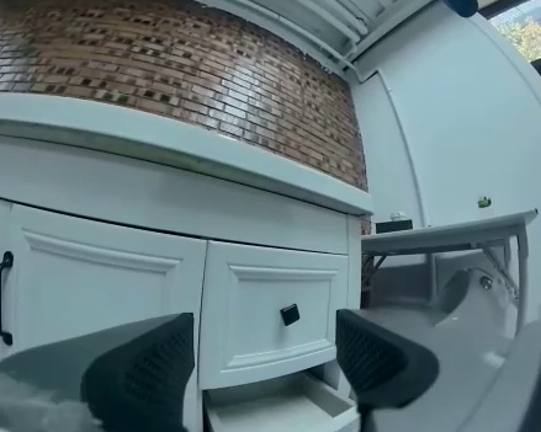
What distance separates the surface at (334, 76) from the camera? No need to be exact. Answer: 134 cm
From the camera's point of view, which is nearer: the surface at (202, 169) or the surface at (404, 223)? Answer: the surface at (202, 169)
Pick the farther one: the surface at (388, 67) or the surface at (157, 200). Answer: the surface at (388, 67)
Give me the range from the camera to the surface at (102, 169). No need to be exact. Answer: 18 cm
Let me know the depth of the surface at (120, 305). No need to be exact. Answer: 17 cm
